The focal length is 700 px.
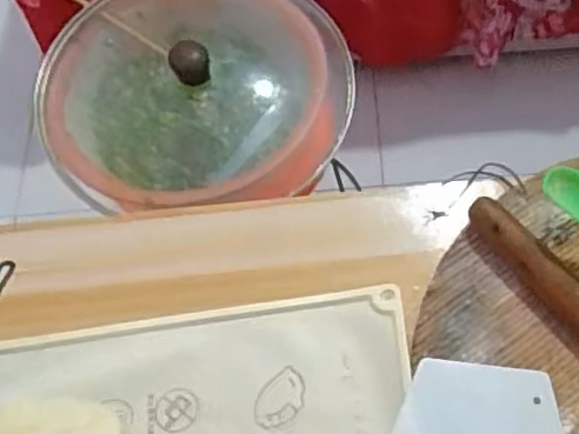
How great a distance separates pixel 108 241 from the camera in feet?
1.920

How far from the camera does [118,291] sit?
1.847ft

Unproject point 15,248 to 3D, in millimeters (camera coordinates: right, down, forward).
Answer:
(-207, 25, 591)

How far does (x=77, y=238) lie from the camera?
0.590 metres

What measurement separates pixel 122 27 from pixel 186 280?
424 mm

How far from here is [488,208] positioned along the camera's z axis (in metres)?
0.500

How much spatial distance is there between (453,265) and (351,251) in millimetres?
80

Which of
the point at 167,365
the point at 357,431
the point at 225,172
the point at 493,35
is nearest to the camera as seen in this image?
the point at 357,431

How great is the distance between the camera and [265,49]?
2.896 feet

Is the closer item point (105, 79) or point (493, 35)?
point (105, 79)

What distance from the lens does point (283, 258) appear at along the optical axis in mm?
550

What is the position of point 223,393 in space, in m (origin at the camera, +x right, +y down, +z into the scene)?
(-0.044, 0.125, 0.510)

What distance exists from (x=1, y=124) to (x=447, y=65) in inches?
37.19

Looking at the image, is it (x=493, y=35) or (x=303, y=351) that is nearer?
(x=303, y=351)

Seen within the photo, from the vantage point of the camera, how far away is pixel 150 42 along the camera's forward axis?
34.43 inches

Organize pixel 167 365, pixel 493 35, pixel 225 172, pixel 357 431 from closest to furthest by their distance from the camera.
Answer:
pixel 357 431, pixel 167 365, pixel 225 172, pixel 493 35

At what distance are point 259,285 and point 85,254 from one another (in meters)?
0.142

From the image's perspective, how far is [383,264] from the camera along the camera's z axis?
532 mm

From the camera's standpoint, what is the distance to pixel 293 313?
20.73 inches

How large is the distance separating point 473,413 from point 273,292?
0.173m

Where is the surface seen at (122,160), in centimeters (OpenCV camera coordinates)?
(-18.0, -6.3, 82.9)

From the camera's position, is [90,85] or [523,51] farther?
[523,51]

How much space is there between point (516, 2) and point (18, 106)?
42.17 inches
